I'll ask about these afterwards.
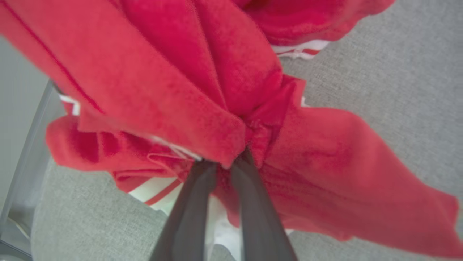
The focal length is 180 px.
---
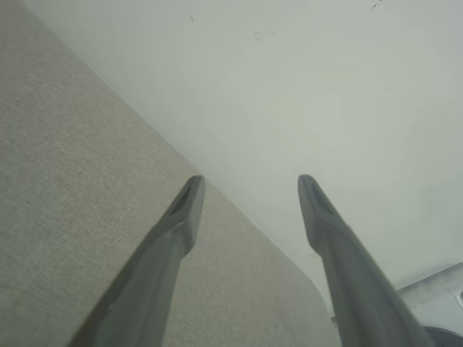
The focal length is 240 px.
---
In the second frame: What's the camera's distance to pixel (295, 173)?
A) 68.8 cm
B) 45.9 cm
A) 68.8 cm
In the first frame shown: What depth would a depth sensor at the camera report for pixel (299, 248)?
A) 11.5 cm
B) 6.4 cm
A) 11.5 cm
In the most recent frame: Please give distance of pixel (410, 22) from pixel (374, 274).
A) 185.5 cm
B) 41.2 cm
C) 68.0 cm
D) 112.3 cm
C) 68.0 cm
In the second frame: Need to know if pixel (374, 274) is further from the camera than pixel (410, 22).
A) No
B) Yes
A) No
